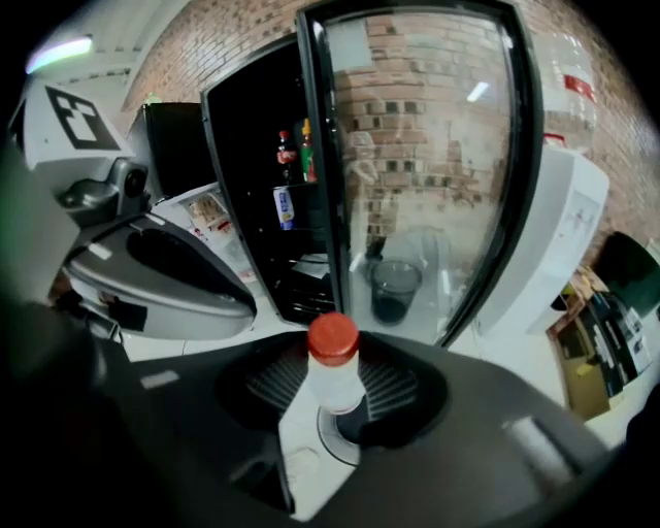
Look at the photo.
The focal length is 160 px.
> At what distance from the camera does the spot at pixel <353, 146> appear?
9.3 inches
> In terms of distance to the camera, which is greater: the spot at pixel <200, 206> or the spot at pixel <368, 176>?
the spot at pixel <200, 206>
> Please report the distance between the lens and the spot at pixel <222, 236>.
30.1 inches
